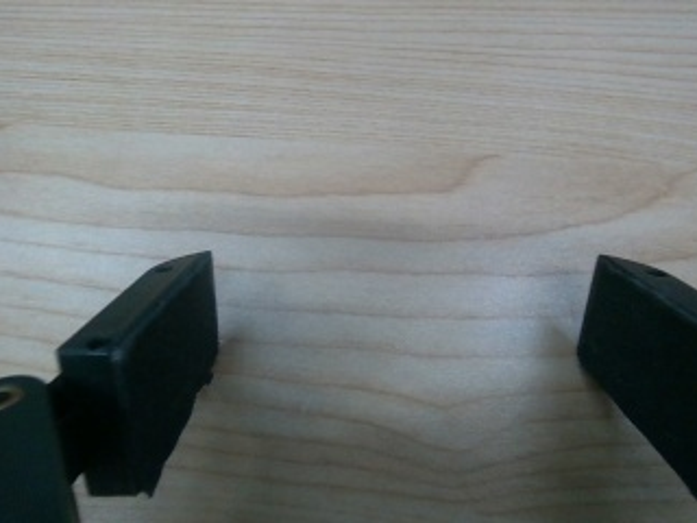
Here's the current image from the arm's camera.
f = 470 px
Range to the point at x=639, y=75? 5.5 inches
Range to the point at x=79, y=136? 5.2 inches
Range to the point at x=155, y=330? 2.7 inches
Range to the point at x=373, y=421? 3.7 inches
